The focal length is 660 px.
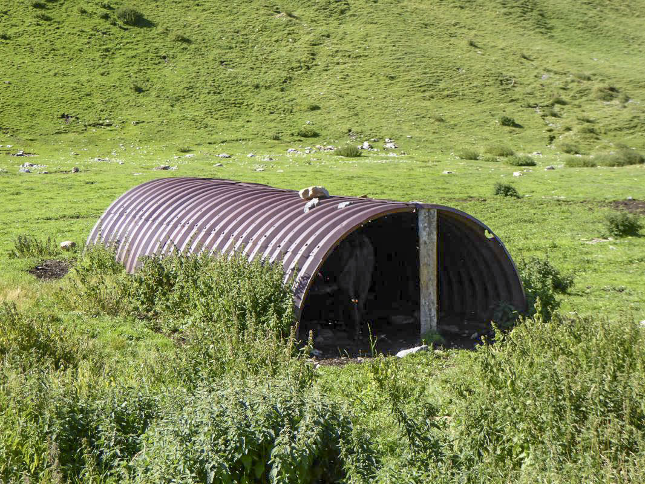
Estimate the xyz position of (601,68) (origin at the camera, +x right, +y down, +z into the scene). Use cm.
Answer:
(3039, -1891, 7144)

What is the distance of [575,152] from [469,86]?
18.5 meters

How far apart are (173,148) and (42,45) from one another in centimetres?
2567

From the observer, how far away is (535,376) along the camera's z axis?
22.5ft

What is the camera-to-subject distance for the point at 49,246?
17656mm

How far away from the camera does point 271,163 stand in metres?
36.9

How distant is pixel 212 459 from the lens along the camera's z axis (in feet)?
17.9

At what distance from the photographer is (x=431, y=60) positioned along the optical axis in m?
67.2

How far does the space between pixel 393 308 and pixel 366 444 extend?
7754mm

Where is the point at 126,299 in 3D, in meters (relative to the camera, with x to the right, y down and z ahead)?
(-3.67, 1.08, 12.26)

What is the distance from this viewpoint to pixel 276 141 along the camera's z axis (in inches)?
1918

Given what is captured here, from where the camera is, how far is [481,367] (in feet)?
25.3

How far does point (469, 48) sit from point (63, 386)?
231 ft

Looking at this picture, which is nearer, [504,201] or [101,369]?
[101,369]

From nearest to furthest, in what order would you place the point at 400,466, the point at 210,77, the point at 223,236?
1. the point at 400,466
2. the point at 223,236
3. the point at 210,77

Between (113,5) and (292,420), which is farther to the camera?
(113,5)

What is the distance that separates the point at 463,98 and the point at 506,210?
126 ft

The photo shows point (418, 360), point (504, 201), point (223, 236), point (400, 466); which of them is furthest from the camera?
point (504, 201)

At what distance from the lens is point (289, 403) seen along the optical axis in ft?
20.6

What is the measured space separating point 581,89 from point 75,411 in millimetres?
65644

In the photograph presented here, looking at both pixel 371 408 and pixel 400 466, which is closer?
pixel 400 466

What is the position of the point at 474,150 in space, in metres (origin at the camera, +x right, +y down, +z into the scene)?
(10.45, -6.29, 44.97)

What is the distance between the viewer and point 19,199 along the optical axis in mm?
27094
